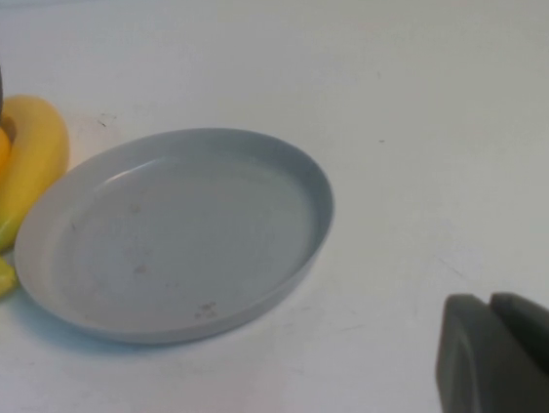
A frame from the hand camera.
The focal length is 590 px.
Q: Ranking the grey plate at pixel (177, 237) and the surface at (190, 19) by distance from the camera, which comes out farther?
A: The surface at (190, 19) is further away.
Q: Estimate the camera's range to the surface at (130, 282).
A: Approximately 33.2 centimeters.
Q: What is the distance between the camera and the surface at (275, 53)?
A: 56.8 centimeters.
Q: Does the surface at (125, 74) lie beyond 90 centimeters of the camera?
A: no
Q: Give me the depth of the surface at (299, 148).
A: About 40.0 centimeters.
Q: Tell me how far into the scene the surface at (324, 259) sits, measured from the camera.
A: The camera is 33.7 centimeters from the surface at (324, 259).
